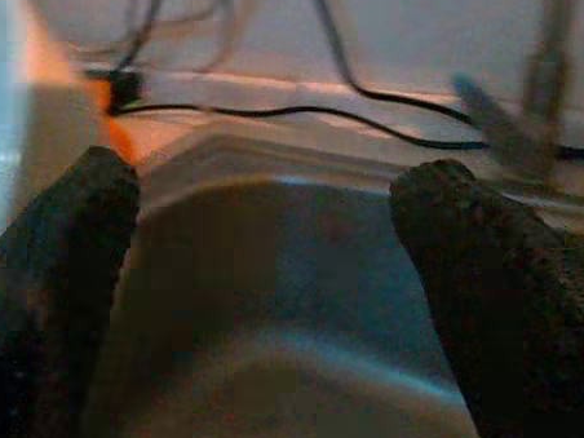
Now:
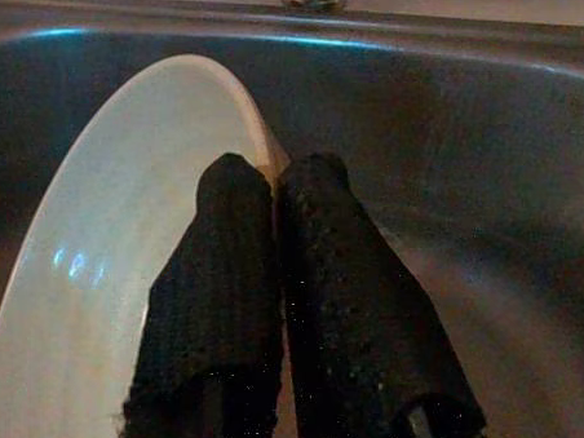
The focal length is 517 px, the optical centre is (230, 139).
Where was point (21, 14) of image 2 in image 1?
[255, 161]
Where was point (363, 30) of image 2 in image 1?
[583, 216]
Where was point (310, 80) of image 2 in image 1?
hidden
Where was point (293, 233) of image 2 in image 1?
on the gripper
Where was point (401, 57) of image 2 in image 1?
out of view
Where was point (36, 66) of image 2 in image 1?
[262, 207]
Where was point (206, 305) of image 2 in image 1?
on the gripper
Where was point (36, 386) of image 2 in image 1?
out of view
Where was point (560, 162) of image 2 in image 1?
out of view
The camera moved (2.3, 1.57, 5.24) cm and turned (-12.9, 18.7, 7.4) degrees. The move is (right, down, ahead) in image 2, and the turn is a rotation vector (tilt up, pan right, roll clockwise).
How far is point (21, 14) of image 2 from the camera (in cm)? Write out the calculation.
In image 1: (255, 161)
Lens distortion: small
Corrected for the turn = (255, 161) rotated by (12.9, -18.7, -7.4) degrees = (76, 49)
Disparity in x = 76 - 21 = 55 px
Pixels from centre = 76 - 230 = -154 px
Depth = (focal length · move right - pixels from centre · move ahead) / disparity = (517 · 2.3 - (-154) · 5.24) / 55 = (1189.1 - (-806.96)) / 55 = 1996.06 / 55 = 36.3 cm
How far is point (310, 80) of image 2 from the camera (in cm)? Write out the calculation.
In image 1: hidden, so can't triangulate
Depth by eye ≈ 33.4 cm
